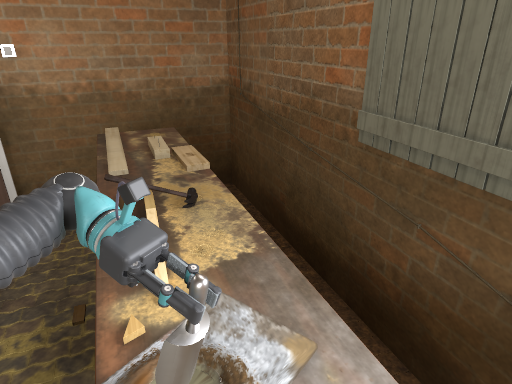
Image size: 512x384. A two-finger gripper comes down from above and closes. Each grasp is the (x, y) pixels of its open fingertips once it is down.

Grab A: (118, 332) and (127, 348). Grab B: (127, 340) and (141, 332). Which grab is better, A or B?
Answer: A

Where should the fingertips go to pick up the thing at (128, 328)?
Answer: [[116, 331], [157, 328]]

